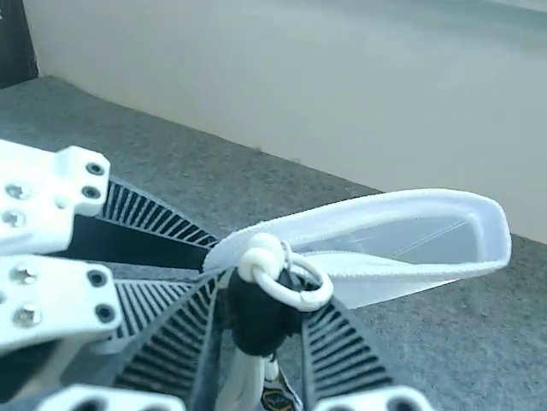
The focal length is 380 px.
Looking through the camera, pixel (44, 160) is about 11.4 cm away.
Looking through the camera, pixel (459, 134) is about 45.8 cm away.
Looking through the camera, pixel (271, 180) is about 52.8 cm away.
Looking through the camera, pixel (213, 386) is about 9.0 cm away.
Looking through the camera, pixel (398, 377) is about 8.0 cm away.
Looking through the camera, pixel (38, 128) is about 56.4 cm away.
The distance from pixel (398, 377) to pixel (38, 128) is 63.4 cm.
